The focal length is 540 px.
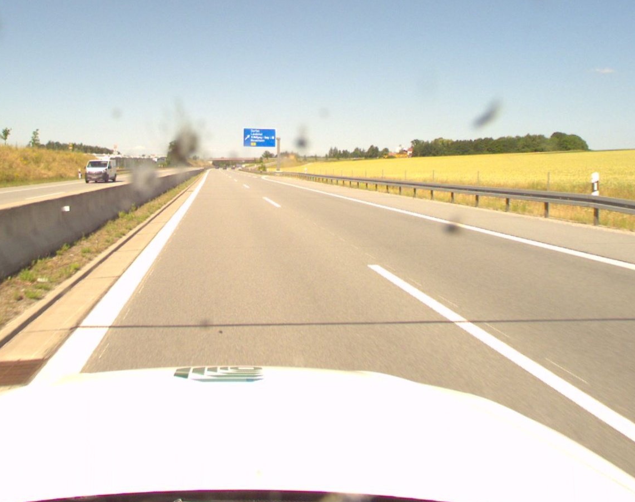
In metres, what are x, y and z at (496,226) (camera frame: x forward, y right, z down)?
(14.18, 4.12, -0.67)

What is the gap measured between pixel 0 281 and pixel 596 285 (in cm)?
742

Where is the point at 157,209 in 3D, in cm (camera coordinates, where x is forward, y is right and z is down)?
(1792, -557, -133)

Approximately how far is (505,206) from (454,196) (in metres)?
4.13

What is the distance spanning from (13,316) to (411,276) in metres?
5.01

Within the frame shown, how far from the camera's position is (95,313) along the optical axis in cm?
547

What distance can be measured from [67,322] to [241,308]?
71.1 inches

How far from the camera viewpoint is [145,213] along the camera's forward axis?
650 inches

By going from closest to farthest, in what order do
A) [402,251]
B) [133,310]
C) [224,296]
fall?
[133,310] < [224,296] < [402,251]

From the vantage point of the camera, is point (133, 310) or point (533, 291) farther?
point (533, 291)

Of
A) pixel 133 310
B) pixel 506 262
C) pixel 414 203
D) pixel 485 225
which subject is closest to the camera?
pixel 133 310

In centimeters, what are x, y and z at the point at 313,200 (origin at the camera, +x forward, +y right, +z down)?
(2343, -33, -212)

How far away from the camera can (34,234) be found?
26.3 ft

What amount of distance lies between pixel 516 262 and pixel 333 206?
37.2 feet

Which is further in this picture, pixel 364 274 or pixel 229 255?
pixel 229 255

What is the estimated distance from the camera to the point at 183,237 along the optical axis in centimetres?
1137

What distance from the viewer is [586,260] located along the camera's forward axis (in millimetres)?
9393

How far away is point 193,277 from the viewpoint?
7322mm

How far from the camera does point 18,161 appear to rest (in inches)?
1986

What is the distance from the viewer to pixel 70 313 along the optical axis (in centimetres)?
551

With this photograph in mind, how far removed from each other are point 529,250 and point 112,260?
7.16 metres

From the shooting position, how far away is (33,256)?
7613 mm

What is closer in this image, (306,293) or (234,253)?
(306,293)
